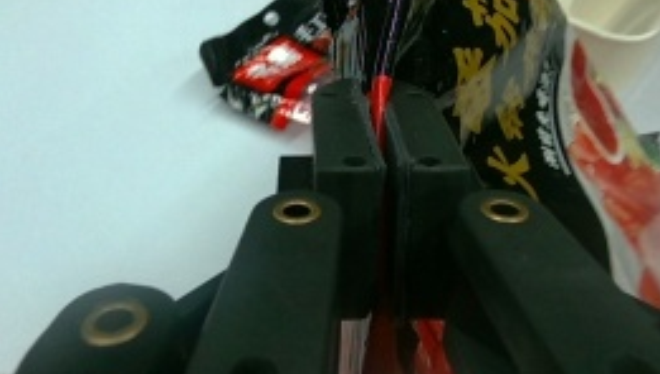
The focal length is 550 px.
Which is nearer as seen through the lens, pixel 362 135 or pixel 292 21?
pixel 362 135

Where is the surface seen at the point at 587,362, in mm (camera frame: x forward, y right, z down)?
(51, 24, 16)

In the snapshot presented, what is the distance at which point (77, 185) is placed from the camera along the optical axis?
27.0cm

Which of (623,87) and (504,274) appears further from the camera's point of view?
(623,87)

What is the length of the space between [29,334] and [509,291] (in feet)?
0.740

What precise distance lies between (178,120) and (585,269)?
25.9cm

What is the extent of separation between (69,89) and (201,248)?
136 millimetres

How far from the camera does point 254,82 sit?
0.287 meters

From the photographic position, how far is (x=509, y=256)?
0.066 metres

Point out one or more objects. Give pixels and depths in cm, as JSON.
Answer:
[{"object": "packet", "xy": [479, 13], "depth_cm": 12.7}]

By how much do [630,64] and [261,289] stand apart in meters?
0.258

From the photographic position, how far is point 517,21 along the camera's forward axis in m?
0.130

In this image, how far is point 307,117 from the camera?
10.92 inches

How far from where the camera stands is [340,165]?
82 mm

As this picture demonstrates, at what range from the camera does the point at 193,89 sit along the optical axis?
305mm

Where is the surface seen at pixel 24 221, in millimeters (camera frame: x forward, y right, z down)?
(259, -144, 16)

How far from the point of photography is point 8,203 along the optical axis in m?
0.265

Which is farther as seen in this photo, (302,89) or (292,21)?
(292,21)
